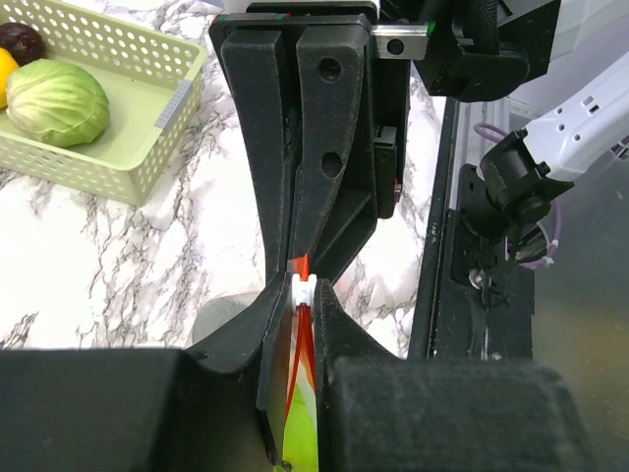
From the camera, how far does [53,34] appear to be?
50.1 cm

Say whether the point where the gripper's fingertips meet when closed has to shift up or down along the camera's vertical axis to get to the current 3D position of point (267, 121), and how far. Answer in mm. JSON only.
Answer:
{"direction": "up", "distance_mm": 63}

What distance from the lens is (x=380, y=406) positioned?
30mm

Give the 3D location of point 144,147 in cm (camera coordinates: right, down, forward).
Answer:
(-17.5, -9.5, 39.0)

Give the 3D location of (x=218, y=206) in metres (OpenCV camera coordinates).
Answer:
(-0.120, -0.042, 0.470)

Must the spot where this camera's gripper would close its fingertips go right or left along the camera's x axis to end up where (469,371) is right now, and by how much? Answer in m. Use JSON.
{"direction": "right", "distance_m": 0.019}

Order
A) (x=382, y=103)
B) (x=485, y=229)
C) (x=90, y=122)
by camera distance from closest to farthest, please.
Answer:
(x=382, y=103)
(x=90, y=122)
(x=485, y=229)

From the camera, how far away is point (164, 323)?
0.39 meters

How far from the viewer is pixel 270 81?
134 mm

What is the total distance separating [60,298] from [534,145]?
505mm

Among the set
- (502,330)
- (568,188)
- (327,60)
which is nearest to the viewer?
(327,60)

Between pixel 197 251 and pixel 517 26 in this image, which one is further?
pixel 197 251

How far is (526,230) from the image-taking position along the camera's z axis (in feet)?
1.77

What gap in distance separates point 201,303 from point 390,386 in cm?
40.5

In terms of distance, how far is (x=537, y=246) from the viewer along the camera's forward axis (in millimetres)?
532

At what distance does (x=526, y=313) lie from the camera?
481mm

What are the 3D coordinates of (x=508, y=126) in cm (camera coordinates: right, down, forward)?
(32.5, -19.4, 64.9)

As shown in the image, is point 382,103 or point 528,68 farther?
point 528,68

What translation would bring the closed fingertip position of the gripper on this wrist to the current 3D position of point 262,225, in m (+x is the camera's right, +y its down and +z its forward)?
(-0.016, -0.025, 0.008)

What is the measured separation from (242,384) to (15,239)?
1.509ft

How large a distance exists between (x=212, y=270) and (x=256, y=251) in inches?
2.14

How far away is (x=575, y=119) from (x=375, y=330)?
288 millimetres

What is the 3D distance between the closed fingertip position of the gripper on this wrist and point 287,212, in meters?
0.03

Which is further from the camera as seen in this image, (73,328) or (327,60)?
(73,328)

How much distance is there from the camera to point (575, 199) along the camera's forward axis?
595 mm

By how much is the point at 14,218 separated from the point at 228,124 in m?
0.28

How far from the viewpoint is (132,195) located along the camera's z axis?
1.387ft
